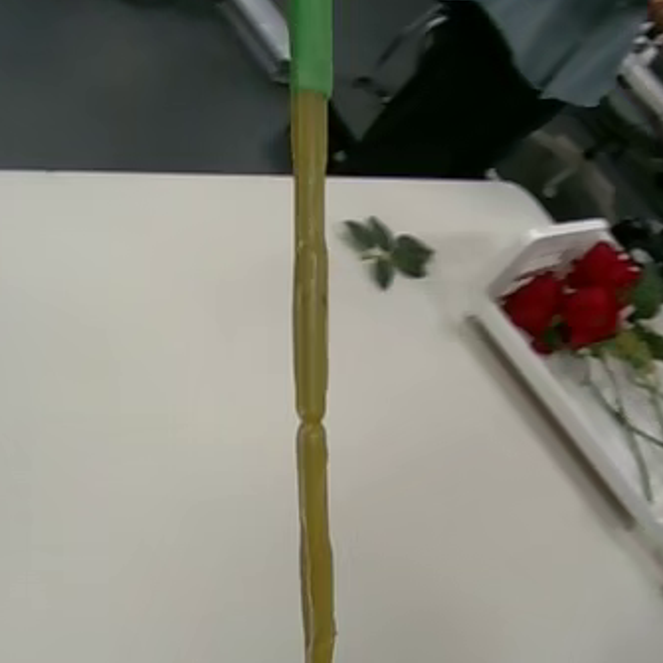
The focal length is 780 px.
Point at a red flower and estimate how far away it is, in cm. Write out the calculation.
Pixel: (586, 315)
Endpoints: (584, 286), (600, 342)
Size in the image = √((600 - 584)² + (342 - 286)²) = 58 px
True size ≈ 6.8 cm
Distance = focal length × true size / size in the image = 780 × 6.8 / 58 = 91.4 cm
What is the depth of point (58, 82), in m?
2.021
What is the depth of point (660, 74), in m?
3.009
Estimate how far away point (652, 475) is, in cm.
94.1
